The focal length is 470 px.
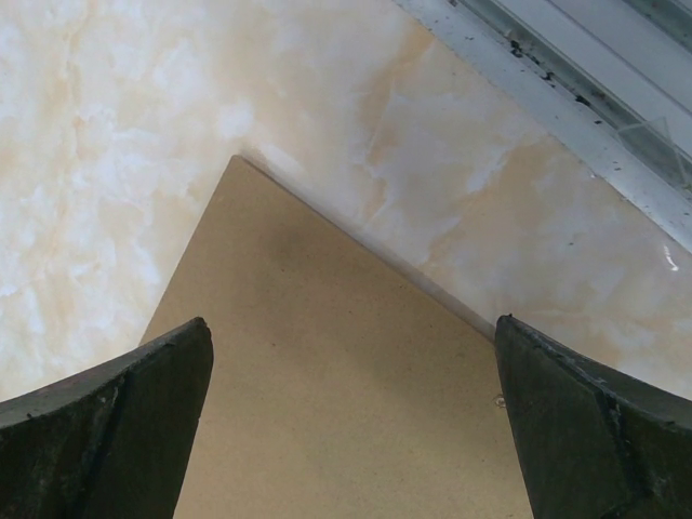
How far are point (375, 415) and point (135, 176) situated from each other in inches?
5.45

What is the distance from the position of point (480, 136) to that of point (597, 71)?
0.037m

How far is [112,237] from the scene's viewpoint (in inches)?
8.29

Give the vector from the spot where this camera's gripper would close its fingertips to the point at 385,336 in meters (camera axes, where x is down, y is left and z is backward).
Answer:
(0.006, -0.012, -0.017)

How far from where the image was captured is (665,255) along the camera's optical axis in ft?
0.421

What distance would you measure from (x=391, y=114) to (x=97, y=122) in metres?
0.131

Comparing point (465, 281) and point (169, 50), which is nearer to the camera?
point (465, 281)

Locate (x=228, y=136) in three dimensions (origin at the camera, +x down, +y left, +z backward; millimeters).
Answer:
(-46, 44, -179)

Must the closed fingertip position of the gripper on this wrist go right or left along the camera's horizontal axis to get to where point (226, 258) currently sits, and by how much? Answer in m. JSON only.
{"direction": "left", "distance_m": 0.050}

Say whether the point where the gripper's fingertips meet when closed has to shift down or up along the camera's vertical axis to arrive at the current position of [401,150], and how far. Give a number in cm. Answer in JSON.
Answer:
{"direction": "up", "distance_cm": 5.7}

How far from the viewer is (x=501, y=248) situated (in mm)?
146

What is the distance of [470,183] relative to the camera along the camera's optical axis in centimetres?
14.7

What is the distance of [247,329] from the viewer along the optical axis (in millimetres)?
190

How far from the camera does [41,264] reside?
9.13 inches

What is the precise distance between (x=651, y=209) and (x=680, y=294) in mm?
26

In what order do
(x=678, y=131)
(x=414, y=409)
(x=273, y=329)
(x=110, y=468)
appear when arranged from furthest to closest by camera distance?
(x=273, y=329)
(x=414, y=409)
(x=678, y=131)
(x=110, y=468)

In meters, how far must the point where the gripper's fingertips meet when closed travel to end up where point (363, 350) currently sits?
0.025

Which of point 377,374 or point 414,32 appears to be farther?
point 377,374

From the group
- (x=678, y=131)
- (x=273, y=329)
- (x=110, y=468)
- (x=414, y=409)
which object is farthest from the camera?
(x=273, y=329)

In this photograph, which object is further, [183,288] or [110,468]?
[183,288]

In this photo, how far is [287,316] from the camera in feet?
0.596

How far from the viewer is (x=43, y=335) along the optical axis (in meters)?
0.241

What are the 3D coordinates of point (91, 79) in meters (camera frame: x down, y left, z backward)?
(-0.076, 0.107, -0.200)

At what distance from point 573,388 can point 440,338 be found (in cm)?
6.7

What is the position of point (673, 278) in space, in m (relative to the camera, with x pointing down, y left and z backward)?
(0.005, -0.093, -0.128)

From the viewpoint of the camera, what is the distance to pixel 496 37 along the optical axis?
0.139m

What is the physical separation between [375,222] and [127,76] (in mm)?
121
